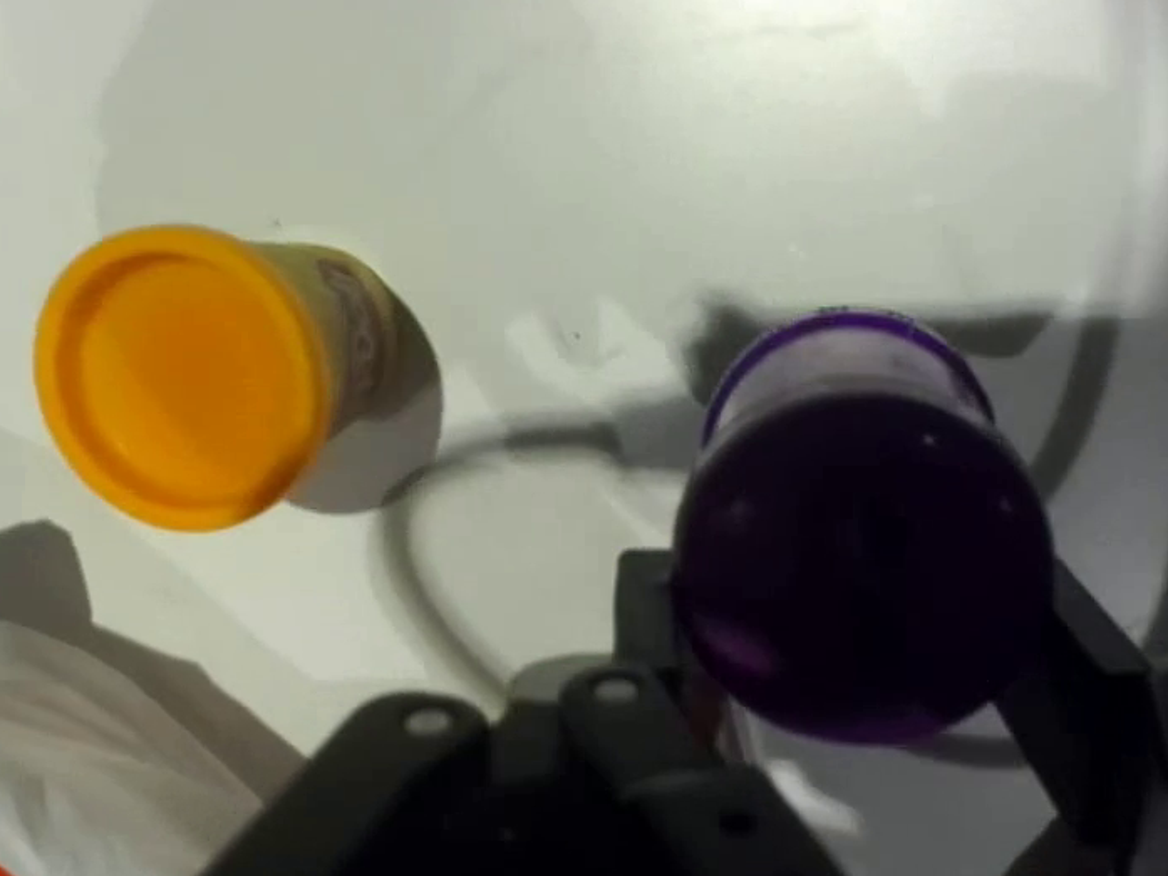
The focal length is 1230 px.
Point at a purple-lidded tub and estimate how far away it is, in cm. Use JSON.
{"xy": [860, 541], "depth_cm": 14.3}
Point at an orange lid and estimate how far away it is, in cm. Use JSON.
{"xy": [176, 357], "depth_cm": 20.5}
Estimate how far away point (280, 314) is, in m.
0.20
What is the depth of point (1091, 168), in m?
0.22
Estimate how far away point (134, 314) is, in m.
0.20
